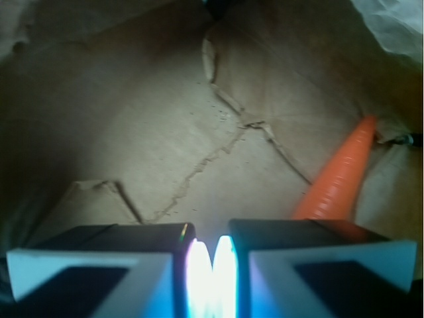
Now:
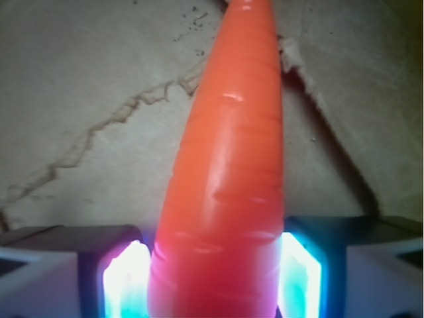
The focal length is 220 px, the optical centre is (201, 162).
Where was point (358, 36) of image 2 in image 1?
[298, 108]
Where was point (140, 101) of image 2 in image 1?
[206, 160]
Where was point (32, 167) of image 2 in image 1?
[163, 201]
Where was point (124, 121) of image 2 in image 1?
[202, 171]
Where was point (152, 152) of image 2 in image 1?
[217, 182]
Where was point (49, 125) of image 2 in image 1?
[166, 180]
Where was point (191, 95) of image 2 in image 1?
[228, 153]
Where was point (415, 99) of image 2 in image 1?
[331, 132]
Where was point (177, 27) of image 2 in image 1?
[214, 122]
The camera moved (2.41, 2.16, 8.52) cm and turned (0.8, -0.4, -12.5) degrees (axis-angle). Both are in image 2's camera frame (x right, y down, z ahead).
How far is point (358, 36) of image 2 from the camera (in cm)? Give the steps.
Same point in image 1: (298, 108)
Lens distortion: too large to triangulate
Estimated depth ~ 6.7 cm
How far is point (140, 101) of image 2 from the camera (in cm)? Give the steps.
Same point in image 1: (206, 160)
Lens distortion: small
With the camera's turn undone = (206, 160) rotated by (-0.8, 0.4, 12.5) degrees = (208, 164)
Shift in x = 208 - 140 = 68 px
Pixels from centre = 208 - 201 = 7 px
Depth = (focal length * move right - pixels from centre * move ahead) / shift = (220 * 2.41 - 7 * 8.52) / 68 = (530.2 - 59.64) / 68 = 470.56 / 68 = 6.9 cm
